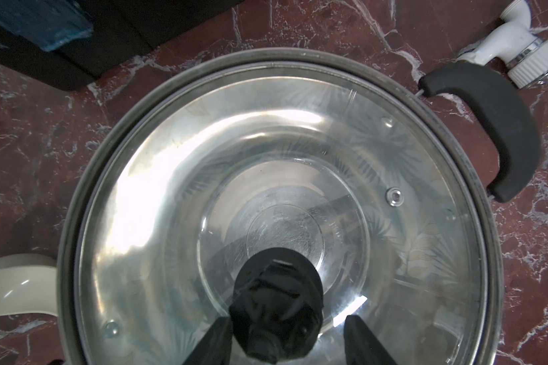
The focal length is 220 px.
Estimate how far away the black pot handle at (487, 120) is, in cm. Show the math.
True size ≈ 7.9 cm
Edges: (451, 64), (528, 181)
Size in the image = √((528 − 451)² + (181 − 64)²) = 140 px
Depth = focal length × true size / size in the image = 220 × 7.9 / 140 = 12.4 cm
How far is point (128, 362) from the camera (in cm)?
15.4
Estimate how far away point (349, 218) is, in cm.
24.6
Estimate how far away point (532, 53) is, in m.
0.224
